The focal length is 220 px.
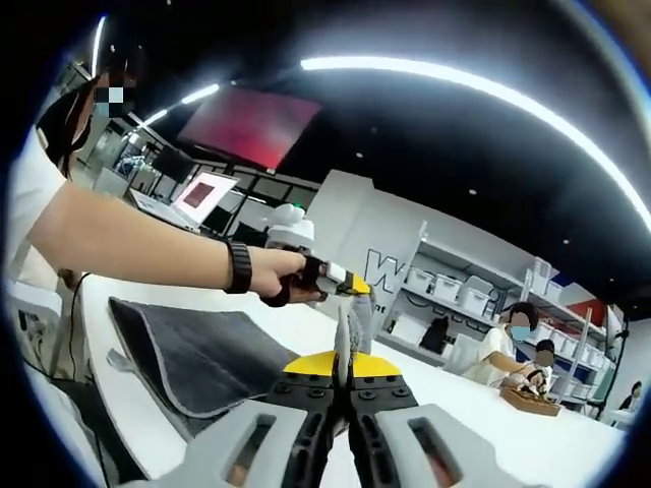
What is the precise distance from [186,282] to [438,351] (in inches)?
102.81

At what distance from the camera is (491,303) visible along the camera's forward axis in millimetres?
2370

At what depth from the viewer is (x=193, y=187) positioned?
30.00 inches

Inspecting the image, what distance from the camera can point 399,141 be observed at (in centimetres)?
226.2

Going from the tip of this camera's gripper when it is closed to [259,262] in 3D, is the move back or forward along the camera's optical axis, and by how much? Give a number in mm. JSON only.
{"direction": "forward", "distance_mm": 113}

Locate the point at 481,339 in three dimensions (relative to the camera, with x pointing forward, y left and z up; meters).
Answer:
(2.286, -1.965, -1.157)

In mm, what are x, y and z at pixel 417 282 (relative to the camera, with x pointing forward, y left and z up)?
(2307, -907, -316)

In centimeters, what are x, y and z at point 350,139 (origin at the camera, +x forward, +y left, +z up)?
(261.0, -17.6, 154.4)

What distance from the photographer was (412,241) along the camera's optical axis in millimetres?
2910

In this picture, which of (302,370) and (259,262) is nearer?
(302,370)

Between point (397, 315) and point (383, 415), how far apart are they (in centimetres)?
255.5

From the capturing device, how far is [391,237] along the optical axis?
117.71 inches

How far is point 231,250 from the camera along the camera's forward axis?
21.7 cm

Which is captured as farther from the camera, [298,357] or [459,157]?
[459,157]

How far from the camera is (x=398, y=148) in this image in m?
2.38

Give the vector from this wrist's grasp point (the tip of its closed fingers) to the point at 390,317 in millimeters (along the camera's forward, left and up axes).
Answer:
(2474, -659, -753)

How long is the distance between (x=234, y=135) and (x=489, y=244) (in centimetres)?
328.9

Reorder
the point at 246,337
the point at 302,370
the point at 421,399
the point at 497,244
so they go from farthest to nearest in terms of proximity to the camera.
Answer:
the point at 497,244, the point at 421,399, the point at 246,337, the point at 302,370

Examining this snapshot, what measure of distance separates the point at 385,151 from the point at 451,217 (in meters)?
1.37

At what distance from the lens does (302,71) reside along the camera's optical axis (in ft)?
5.80

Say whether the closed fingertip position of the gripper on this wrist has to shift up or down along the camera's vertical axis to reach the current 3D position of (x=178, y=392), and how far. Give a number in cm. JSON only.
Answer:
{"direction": "down", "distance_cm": 8.8}

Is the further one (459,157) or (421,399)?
(459,157)

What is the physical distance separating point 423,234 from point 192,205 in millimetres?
2237

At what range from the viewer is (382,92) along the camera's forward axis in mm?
1709

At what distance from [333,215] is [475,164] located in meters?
2.02

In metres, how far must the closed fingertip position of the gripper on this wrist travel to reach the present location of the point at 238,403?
0.18

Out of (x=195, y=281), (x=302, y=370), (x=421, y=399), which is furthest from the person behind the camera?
(x=421, y=399)
